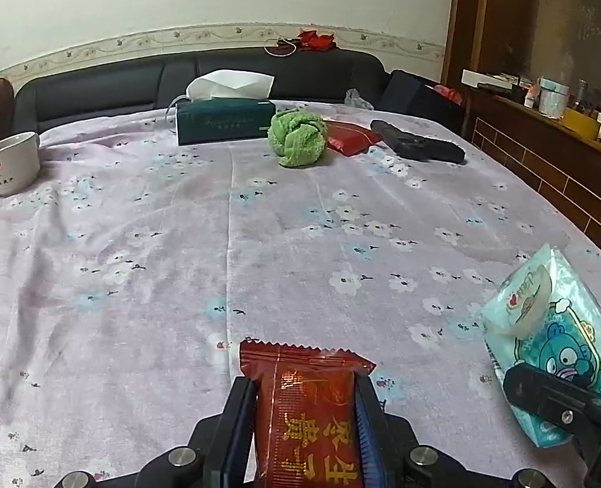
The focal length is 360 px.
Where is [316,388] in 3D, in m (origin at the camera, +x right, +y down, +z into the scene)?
(0.005, 0.043, 0.101)

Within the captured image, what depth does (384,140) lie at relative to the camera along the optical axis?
543 mm

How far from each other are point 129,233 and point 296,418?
0.805 feet

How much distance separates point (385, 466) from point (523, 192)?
0.49m

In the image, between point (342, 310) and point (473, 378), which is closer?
point (473, 378)

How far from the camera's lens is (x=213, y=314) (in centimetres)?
20.8

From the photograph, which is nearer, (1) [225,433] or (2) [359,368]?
(1) [225,433]

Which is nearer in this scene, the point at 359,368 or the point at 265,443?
the point at 265,443

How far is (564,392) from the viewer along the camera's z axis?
0.329 ft

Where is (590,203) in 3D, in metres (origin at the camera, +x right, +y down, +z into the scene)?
(0.686, -0.125, 0.659)

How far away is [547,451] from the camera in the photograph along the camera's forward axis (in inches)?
5.22

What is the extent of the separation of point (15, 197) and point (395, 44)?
1.78m

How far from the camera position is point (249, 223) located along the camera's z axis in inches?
11.96

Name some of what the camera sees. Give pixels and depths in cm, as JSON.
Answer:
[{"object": "red foil snack wrapper", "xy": [312, 450], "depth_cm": 8.3}, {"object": "flowered tabletop", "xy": [129, 256], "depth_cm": 25.4}]

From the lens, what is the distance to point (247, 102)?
502mm

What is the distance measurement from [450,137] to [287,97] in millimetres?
978

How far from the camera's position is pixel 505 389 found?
0.13 meters

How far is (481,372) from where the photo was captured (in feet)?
0.59
